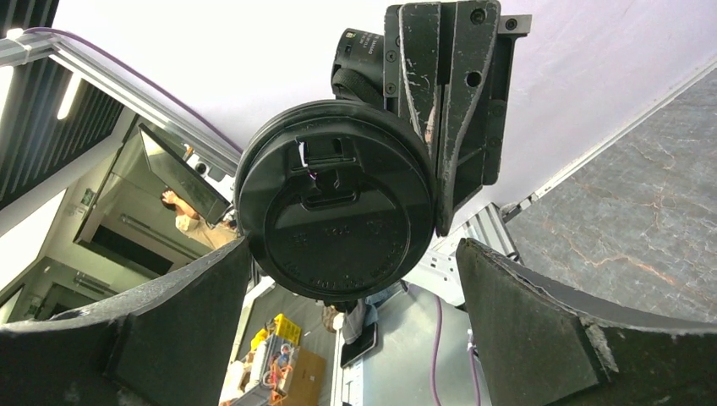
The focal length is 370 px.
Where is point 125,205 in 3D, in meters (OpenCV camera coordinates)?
(-3.319, 0.011, 5.212)

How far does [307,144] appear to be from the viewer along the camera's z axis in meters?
0.130

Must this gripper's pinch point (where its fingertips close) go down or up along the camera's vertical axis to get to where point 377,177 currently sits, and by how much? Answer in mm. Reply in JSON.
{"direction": "up", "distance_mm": 27}

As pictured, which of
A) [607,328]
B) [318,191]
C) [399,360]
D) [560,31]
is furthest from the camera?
[399,360]

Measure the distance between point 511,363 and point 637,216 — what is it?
0.612 metres

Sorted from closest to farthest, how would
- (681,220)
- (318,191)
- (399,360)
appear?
(318,191) < (681,220) < (399,360)

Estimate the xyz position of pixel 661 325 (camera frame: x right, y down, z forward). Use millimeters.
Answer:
(52, 21, 62)

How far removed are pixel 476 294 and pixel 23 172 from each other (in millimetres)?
4903

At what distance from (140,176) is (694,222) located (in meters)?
5.817

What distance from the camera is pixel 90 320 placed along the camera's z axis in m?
0.069

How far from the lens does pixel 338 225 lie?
140mm

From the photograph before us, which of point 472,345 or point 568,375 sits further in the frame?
point 472,345

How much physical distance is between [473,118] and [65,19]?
0.811 metres

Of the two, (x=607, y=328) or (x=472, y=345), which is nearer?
(x=607, y=328)

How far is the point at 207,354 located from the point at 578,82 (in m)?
0.804

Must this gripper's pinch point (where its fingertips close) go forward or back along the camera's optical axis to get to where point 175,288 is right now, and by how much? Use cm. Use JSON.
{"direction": "back", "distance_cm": 5.8}

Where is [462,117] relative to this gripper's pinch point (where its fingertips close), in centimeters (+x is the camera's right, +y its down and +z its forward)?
(5.3, -5.8, 2.6)

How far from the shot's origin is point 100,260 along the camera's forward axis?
520.2 cm

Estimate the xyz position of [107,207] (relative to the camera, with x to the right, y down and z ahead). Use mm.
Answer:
(-3559, 47, 5186)

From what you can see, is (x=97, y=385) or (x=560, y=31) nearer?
(x=97, y=385)

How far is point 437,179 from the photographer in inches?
6.35

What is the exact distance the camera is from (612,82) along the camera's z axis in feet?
2.270

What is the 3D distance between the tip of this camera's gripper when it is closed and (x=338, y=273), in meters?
0.013

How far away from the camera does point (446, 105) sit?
0.181 m

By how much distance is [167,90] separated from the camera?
735 mm

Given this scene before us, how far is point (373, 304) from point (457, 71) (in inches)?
34.00

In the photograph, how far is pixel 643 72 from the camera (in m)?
0.680
